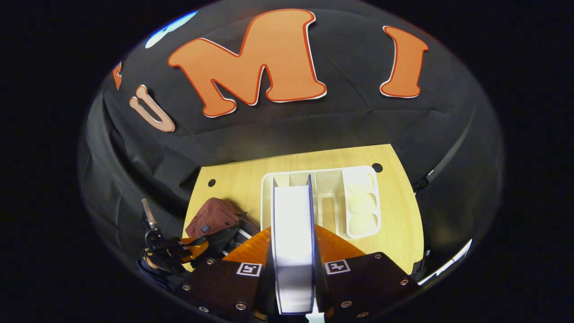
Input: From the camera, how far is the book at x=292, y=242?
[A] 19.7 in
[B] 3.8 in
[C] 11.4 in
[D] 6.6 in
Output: B
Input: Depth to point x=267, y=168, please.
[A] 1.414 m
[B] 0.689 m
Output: B
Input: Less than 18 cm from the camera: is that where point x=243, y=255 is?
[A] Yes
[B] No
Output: A
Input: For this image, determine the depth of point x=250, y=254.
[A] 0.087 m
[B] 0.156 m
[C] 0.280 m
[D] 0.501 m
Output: A
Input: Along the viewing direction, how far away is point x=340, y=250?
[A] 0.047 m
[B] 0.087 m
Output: B
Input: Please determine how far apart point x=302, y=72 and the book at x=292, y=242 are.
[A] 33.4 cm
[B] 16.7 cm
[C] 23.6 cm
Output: A
